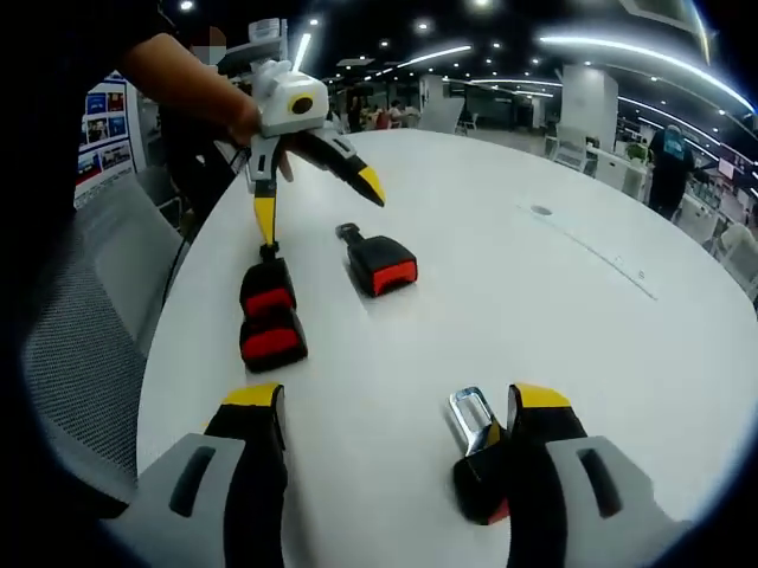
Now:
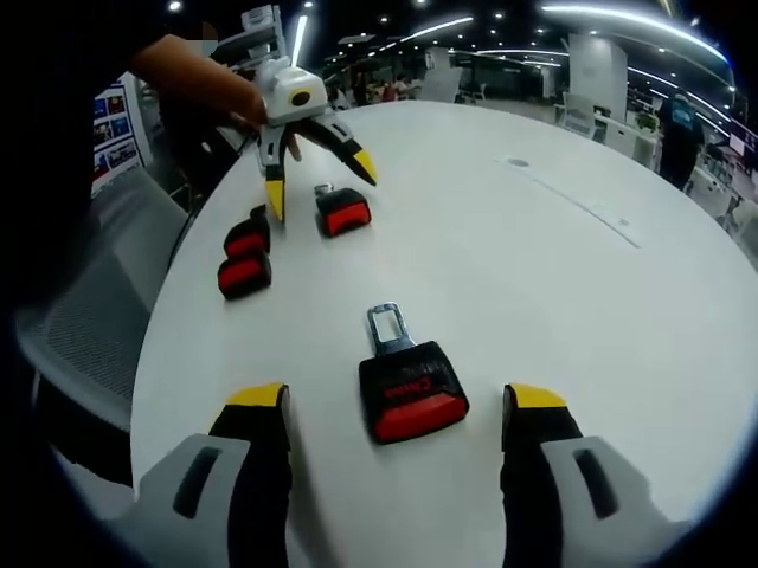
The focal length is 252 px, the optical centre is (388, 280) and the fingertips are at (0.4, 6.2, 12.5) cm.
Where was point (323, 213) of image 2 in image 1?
[359, 266]
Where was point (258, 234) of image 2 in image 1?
[283, 289]
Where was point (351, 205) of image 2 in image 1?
[396, 264]
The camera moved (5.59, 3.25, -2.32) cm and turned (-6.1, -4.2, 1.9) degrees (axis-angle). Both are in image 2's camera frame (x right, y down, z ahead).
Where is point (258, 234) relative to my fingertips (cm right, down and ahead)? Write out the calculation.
Same point in image 1: (283, 289)
Lens distortion: too large to triangulate
Depth ~ 23.8 cm
Right of the camera ~ -13.7 cm
Down from the camera ~ -4.8 cm
Offset = (right, down, depth) - fingertips = (-13.7, -4.8, 23.8) - (0.4, 6.2, 12.5) = (-14.1, -11.0, 11.3) cm
If I closed now, would that point be between the fingertips? no
